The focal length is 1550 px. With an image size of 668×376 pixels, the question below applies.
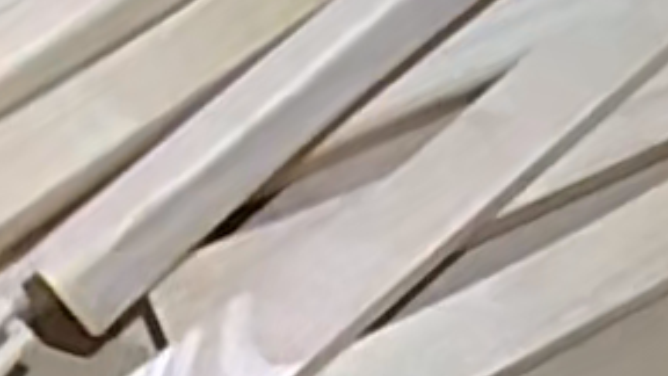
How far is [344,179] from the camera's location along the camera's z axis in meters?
0.745

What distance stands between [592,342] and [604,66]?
0.434 ft

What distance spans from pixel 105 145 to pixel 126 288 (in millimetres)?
66

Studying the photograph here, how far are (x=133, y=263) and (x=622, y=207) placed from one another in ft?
0.743

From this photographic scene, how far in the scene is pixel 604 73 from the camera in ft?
2.447

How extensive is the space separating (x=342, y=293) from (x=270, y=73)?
0.105 metres

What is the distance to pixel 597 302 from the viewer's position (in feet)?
2.349

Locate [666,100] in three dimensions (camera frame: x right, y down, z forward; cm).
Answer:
(15.7, -4.1, 74.5)

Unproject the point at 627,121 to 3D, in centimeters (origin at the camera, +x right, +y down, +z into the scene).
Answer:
(13.7, -3.1, 74.0)

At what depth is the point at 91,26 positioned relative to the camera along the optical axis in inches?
27.27

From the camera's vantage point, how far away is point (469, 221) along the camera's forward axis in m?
0.707

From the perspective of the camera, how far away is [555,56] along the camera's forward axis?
744 millimetres

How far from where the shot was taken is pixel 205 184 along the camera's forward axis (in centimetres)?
70.2

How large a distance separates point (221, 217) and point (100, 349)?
84mm

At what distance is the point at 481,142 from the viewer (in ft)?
2.373

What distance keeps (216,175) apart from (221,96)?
0.036 metres

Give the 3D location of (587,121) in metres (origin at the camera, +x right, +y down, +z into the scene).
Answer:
(0.119, -0.031, 0.738)

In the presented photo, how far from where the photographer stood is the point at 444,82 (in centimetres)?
73.6
